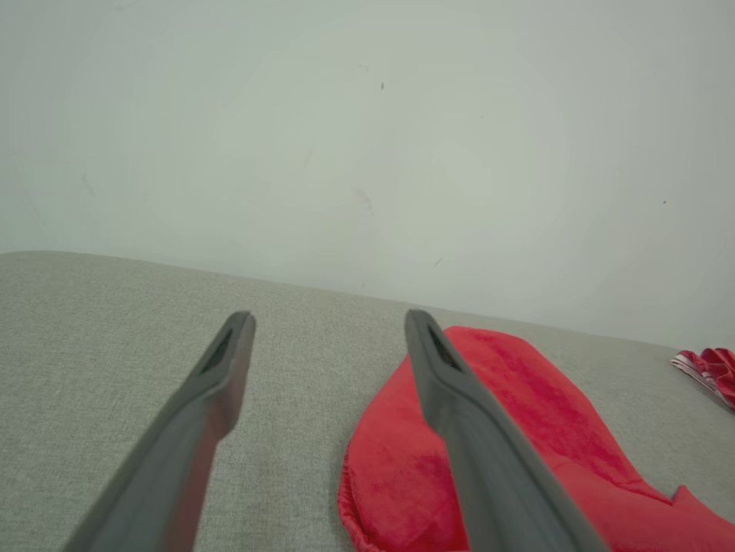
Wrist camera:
- the red garment at pixel (543, 429) depth: 26 centimetres
- pixel (191, 467) vs pixel (349, 48) farther: pixel (349, 48)
- proximity winner pixel (96, 153) vs pixel (524, 349): pixel (524, 349)
- the red garment at pixel (543, 429) to pixel (96, 153) dist: 64 centimetres
- measured distance pixel (349, 48) to pixel (586, 183): 47 centimetres
- range to pixel (557, 318): 81 centimetres
- distance to pixel (586, 183) minus distance to pixel (486, 363): 42 centimetres
